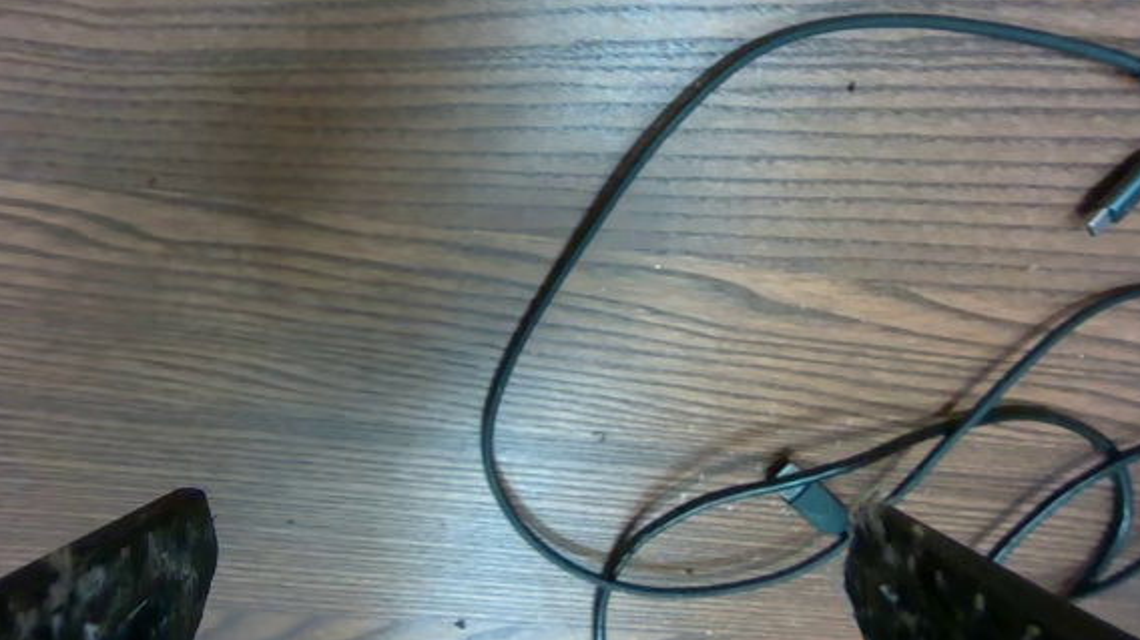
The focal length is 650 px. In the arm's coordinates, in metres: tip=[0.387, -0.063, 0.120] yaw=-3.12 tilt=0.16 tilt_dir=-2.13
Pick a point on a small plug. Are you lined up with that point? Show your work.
Small plug: at (1136, 175)
Spot straight below the gripper: (504, 280)
Offset right in the picture ≈ 0.209 m
Offset up in the picture ≈ 0.036 m
Picture right, in the arm's axes = (cos(yaw), sin(yaw)) = (cos(-3.12), sin(-3.12)) = (-1.000, -0.022)
Picture up, in the arm's axes = (-sin(yaw), cos(yaw)) = (0.022, -1.000)
Move = offset right × picture right + offset up × picture up = 0.209 × (-1.000, -0.022) + 0.036 × (0.022, -1.000) = (-0.208, -0.041) m
Target = tip + move = (0.387, -0.063) + (-0.208, -0.041) = (0.179, -0.104) m
Length of the move = √((-0.208)² + (-0.041)²) = 0.212 m
Lined up (within 0.02 m)? 0.212 ≥ 0.02, so no
